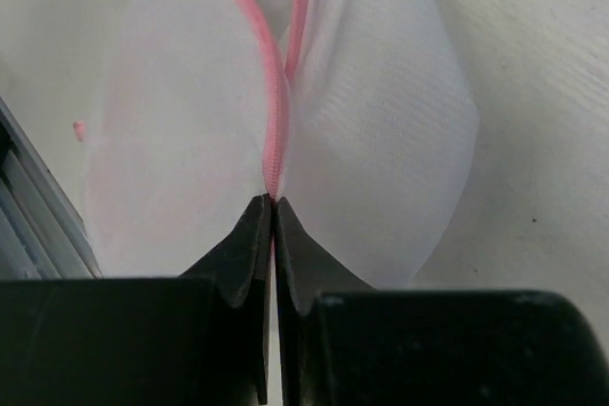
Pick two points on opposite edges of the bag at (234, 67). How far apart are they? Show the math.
Physical size: about 16.7 cm
Opposite edges: (108, 62), (461, 76)
Size in pixels = sqrt((461 - 108)^2 + (76 - 62)^2) = 353 px
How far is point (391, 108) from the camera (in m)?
0.172
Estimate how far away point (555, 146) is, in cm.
16.1
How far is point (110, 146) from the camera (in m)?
0.226
